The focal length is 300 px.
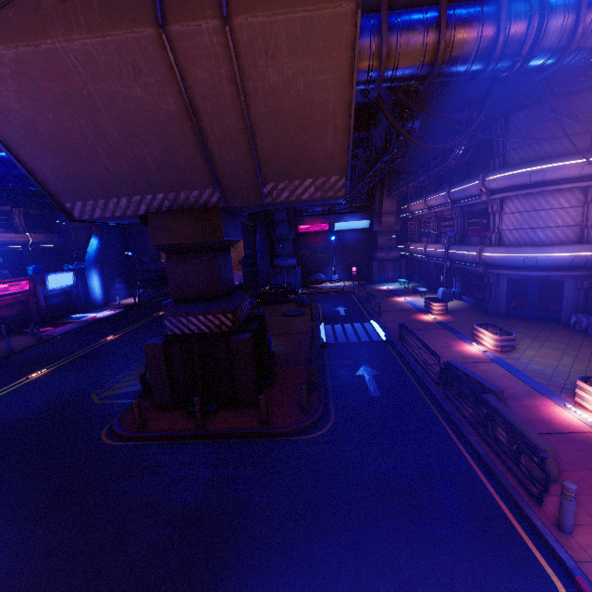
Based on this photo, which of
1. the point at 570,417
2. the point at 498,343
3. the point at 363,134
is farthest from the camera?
the point at 363,134

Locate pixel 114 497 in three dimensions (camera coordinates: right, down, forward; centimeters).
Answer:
(-479, 530, 779)

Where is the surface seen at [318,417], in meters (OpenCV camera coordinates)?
(0.79, 4.24, 10.31)

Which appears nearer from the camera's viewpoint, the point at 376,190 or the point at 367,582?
the point at 367,582

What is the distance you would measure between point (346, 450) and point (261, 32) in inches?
431

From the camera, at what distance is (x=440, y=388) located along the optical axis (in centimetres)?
1148

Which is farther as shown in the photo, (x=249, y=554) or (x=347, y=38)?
(x=347, y=38)

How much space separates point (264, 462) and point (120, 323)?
23812 mm

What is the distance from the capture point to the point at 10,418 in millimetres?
12062

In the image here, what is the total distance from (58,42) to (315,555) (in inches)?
488

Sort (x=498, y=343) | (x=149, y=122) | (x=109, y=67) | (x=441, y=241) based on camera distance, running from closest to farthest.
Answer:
(x=109, y=67), (x=149, y=122), (x=498, y=343), (x=441, y=241)

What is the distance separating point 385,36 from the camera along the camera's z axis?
7898mm

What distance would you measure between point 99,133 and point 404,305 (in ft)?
74.2

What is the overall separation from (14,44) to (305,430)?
12.6 metres

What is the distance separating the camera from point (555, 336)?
15812 mm

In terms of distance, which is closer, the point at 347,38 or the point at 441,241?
the point at 347,38

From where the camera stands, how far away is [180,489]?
25.8 ft

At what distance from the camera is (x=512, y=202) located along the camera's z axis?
1808 centimetres

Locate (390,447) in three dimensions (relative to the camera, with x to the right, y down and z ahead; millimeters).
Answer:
(2833, 4519, 8844)

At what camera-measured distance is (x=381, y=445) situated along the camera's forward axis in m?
8.95

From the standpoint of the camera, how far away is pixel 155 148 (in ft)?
28.6

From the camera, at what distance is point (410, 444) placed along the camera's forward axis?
8898 millimetres

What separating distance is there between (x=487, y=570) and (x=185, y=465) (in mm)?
7545
